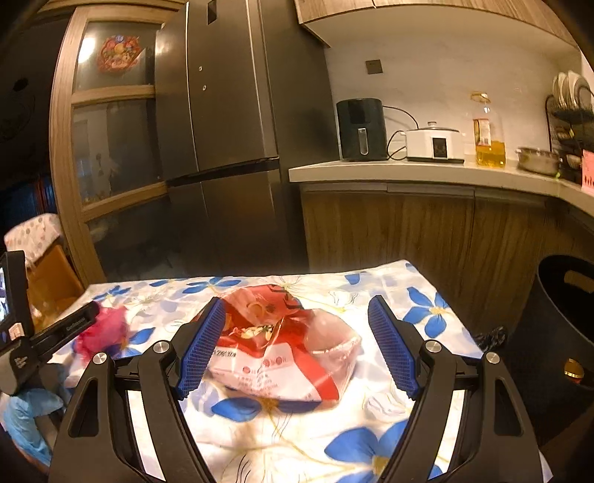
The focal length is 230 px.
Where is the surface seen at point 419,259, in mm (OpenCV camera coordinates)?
(419, 55, 700)

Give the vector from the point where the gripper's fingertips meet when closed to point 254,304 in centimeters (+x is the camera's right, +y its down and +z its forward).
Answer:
(-3.7, 1.7, 6.8)

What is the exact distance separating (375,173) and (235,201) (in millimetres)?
511

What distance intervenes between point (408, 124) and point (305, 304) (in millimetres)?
1114

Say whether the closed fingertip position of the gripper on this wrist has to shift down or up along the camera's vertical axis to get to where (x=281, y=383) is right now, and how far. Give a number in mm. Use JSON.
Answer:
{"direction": "down", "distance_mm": 67}

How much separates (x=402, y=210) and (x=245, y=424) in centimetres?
70.4

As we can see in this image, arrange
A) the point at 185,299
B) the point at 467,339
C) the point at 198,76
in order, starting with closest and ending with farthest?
1. the point at 467,339
2. the point at 185,299
3. the point at 198,76

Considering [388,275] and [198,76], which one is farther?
[198,76]

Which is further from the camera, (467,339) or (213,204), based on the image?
(213,204)

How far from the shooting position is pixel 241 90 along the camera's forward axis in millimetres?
638

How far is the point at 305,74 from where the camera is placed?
84.4 cm

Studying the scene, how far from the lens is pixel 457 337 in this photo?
8.23 inches

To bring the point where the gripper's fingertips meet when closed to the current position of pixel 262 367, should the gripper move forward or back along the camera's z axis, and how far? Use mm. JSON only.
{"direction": "forward", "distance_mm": 23}

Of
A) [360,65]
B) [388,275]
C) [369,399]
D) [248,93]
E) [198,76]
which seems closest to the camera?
[369,399]

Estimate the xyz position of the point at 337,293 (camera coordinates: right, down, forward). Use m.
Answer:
(0.064, 0.077, 0.347)

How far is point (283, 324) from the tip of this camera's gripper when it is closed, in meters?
0.06

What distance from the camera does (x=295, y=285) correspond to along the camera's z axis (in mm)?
377

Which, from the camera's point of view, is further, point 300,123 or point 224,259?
point 224,259

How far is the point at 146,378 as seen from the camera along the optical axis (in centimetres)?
5.4

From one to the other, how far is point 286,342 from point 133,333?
0.25 metres

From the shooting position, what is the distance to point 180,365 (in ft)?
0.22

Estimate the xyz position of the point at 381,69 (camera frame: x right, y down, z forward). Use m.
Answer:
(0.469, -0.947, 0.920)

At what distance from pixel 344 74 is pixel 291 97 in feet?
1.79

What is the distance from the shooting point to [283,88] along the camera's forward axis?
722 millimetres

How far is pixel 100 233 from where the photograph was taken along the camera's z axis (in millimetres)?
818

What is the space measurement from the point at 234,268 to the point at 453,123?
4.300ft

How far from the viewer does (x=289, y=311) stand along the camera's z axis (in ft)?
0.64
